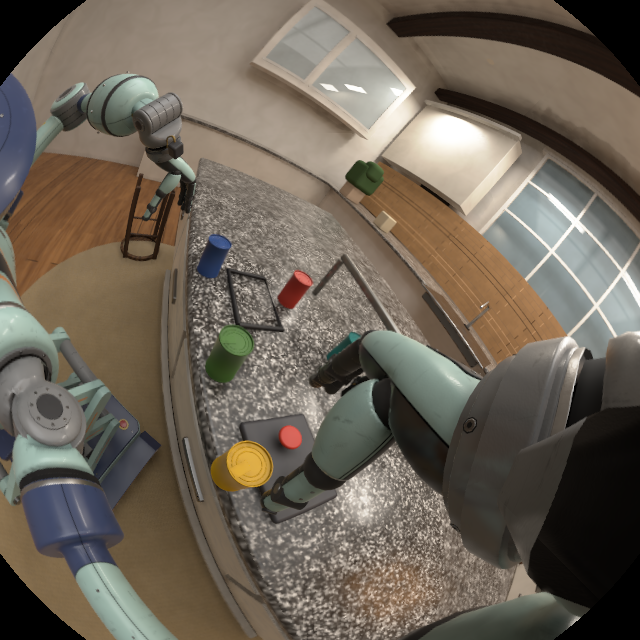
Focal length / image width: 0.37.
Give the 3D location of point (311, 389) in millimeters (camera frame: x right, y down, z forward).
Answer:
(-18, 147, 491)

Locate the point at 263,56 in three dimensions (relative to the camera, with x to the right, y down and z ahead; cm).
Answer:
(-67.7, -315.8, 152.8)

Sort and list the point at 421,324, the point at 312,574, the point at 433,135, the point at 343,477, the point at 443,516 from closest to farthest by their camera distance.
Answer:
1. the point at 343,477
2. the point at 312,574
3. the point at 443,516
4. the point at 421,324
5. the point at 433,135

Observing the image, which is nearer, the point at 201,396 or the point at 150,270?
the point at 201,396

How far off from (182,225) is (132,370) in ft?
2.65

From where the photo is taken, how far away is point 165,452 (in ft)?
2.80

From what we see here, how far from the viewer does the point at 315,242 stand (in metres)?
1.12

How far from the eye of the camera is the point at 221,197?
2.820ft

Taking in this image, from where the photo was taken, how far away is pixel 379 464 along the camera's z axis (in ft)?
1.47

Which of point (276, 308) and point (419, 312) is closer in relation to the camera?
point (276, 308)

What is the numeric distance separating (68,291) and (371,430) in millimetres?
1830

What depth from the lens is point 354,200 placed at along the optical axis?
3.18 m

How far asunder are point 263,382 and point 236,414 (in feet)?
0.30

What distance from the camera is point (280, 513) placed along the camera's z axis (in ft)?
0.85

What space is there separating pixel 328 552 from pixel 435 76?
18.524 ft

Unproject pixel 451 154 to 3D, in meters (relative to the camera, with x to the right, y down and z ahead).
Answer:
(1.932, -2.432, 2.539)

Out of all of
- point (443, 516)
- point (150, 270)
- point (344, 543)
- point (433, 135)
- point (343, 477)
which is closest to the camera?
point (343, 477)

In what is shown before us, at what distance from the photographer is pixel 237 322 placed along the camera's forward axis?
474 mm

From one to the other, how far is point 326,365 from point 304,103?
3.99m

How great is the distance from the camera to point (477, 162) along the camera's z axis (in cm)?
225.5

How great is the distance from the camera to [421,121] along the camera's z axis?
287.8cm

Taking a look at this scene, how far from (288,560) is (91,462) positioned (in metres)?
0.77

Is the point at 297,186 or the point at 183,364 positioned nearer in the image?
the point at 183,364
